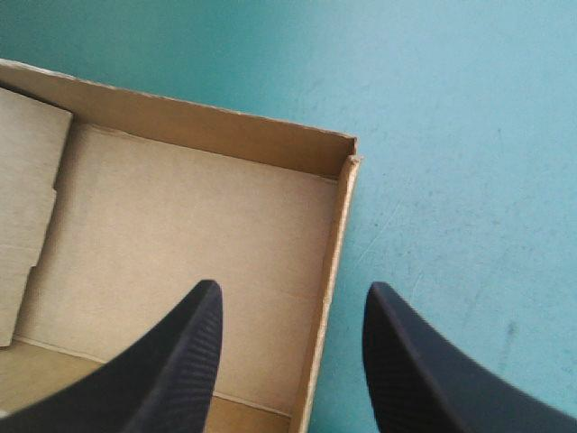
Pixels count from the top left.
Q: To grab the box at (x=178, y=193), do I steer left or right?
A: left
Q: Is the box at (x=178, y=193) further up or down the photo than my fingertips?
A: up
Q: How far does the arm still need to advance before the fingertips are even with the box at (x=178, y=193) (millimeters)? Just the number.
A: 236
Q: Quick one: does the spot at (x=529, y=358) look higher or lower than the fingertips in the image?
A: lower
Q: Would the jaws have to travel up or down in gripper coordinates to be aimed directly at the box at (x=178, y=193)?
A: down
